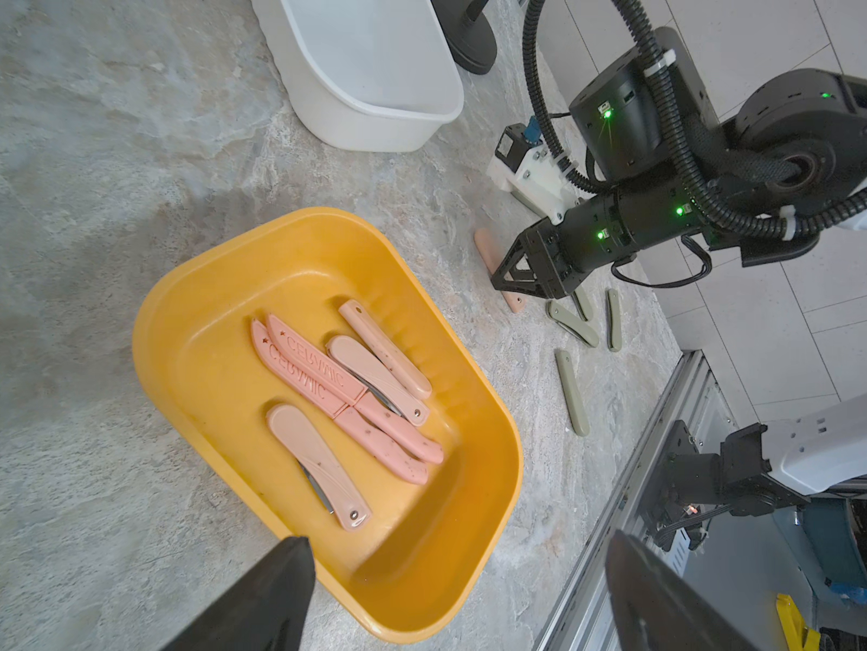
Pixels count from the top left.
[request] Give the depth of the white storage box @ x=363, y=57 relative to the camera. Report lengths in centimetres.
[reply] 37.1 cm
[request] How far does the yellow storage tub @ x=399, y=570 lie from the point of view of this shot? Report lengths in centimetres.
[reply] 26.2 cm
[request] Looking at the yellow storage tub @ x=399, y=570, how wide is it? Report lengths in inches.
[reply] 6.2 in
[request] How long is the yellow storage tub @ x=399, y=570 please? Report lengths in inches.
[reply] 9.4 in
